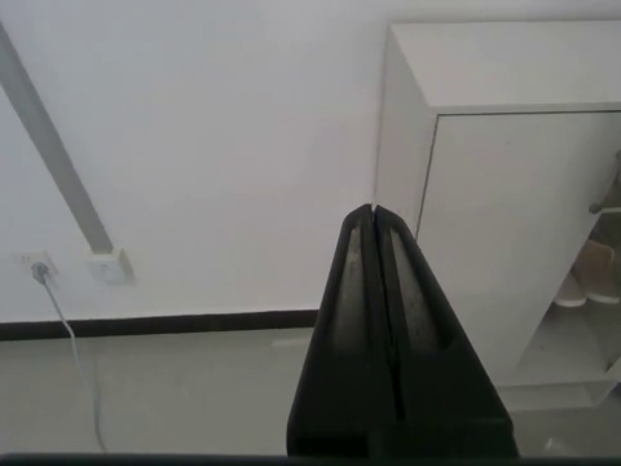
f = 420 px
Of the point at column 581, row 58 and the point at column 177, row 20, which sits deeper in the scene?
point at column 177, row 20
Find the open cabinet. Give the pixel, then the depth in centimeters.
column 547, row 65, 43 centimeters
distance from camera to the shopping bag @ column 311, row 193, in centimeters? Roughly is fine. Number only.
Not visible
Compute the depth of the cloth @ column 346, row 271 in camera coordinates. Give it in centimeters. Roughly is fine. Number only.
No cloth visible
